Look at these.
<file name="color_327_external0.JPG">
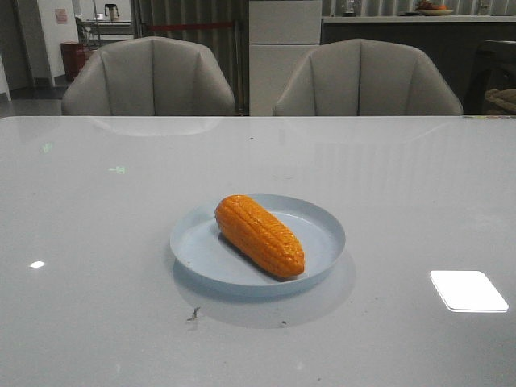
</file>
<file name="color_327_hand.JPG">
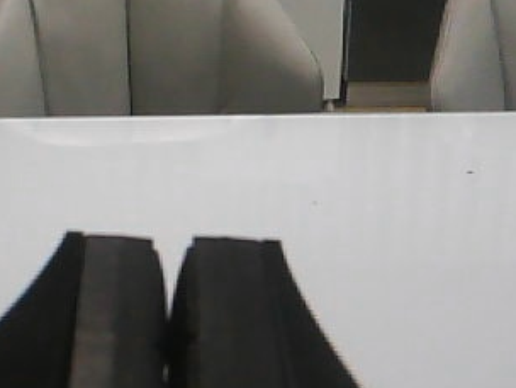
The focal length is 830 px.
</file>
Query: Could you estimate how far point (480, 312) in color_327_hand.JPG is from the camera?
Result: Approx. 55.1 cm
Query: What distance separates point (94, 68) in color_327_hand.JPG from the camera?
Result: Approx. 115.9 cm
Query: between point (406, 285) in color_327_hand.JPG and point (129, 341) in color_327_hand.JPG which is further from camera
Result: Point (406, 285) in color_327_hand.JPG
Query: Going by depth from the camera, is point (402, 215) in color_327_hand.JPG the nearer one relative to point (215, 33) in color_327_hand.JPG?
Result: Yep
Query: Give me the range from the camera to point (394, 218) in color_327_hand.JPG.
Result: Approx. 68.0 cm
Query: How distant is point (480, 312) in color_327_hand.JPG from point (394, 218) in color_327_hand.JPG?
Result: Approx. 14.3 cm
